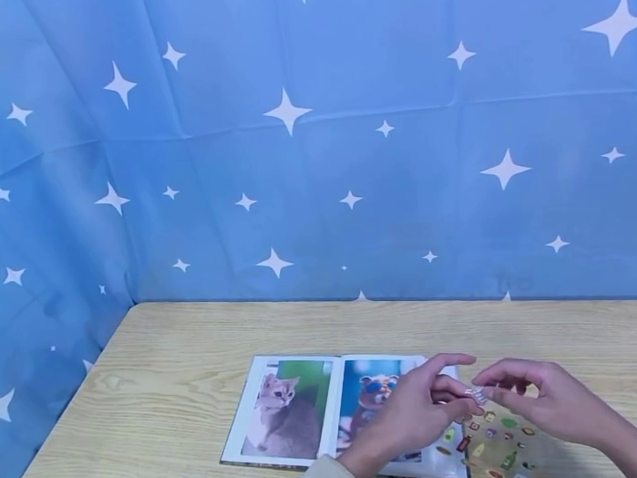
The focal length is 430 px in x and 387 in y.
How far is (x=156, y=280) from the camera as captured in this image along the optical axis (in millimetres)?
780

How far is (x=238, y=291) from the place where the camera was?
2.502ft

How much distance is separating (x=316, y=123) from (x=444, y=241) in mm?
274

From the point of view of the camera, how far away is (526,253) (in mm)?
646

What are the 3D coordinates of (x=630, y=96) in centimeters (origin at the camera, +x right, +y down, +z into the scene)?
(36.3, -18.3, 49.0)

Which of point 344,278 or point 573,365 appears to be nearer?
point 573,365

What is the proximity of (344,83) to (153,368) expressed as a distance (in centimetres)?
54.6

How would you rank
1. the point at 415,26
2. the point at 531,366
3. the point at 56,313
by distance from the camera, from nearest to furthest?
the point at 531,366, the point at 415,26, the point at 56,313

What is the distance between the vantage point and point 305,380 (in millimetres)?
618

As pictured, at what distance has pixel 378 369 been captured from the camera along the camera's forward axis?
60.1 centimetres

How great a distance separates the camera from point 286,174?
0.622 m

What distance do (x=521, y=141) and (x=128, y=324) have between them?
2.320ft

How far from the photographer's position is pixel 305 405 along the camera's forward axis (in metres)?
0.581

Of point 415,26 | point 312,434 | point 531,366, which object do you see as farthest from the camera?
point 312,434

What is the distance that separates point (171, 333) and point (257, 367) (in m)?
0.185

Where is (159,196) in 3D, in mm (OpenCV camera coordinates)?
(-241, -72, 663)

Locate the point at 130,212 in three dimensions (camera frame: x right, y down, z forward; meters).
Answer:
(-0.303, -0.048, 0.706)

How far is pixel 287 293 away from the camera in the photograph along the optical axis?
2.480 ft

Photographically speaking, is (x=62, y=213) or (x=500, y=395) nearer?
(x=500, y=395)

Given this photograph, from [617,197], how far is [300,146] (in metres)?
0.436

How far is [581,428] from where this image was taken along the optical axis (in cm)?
38.8

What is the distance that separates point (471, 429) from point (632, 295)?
0.398m

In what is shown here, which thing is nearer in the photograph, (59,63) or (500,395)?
(500,395)
